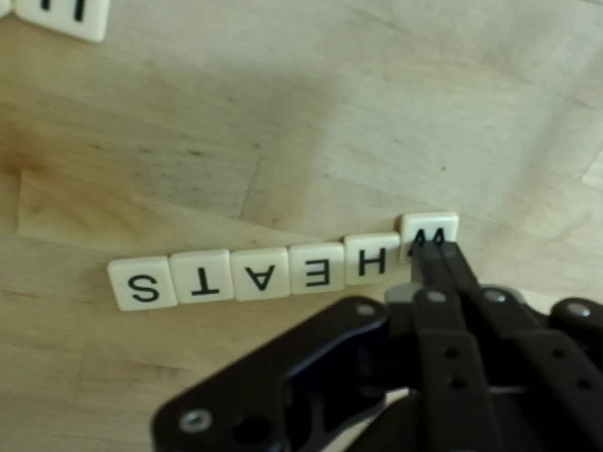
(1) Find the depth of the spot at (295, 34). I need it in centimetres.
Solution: 13.1
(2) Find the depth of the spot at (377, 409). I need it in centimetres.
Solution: 12.1
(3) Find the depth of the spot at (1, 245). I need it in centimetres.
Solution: 15.9
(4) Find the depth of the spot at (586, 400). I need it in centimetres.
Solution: 8.0
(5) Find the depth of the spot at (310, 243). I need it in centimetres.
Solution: 16.8
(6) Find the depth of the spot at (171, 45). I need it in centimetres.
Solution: 13.1
